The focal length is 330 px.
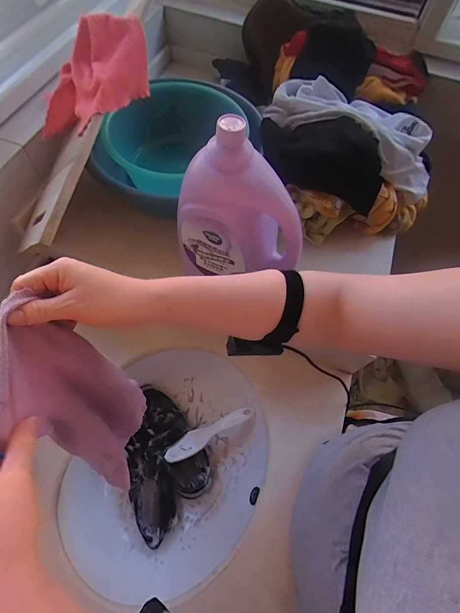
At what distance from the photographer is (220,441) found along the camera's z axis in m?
0.728

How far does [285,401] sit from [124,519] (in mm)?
393

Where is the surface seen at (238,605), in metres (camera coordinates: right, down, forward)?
(0.013, 0.439, 0.484)

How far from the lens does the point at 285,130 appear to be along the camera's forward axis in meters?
0.587

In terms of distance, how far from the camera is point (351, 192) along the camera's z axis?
24.31 inches

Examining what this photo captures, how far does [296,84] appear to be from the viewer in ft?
2.147

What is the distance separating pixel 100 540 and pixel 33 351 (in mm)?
477

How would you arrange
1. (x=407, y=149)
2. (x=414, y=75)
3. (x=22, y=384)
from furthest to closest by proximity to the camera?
(x=414, y=75) > (x=407, y=149) > (x=22, y=384)

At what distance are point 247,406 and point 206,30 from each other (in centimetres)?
92.1

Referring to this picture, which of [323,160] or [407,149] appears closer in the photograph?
[323,160]

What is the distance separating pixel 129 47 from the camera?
53.7cm

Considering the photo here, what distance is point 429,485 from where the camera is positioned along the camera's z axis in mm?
260

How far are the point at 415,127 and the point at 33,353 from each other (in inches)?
29.40

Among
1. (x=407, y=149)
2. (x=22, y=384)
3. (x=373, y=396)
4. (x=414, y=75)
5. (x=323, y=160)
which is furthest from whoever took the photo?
(x=373, y=396)

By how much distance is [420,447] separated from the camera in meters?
0.282

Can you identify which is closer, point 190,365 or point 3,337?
point 3,337

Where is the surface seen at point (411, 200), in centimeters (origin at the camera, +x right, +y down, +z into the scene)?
(36.9, -21.6, 67.1)

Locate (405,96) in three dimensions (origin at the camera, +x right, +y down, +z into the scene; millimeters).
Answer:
(391, -470, 737)

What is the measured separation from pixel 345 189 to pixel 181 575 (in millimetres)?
755

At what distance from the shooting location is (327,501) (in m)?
0.406

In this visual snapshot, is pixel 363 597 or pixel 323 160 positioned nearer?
pixel 363 597

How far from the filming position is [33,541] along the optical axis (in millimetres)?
244

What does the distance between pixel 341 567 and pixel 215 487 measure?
1.224ft
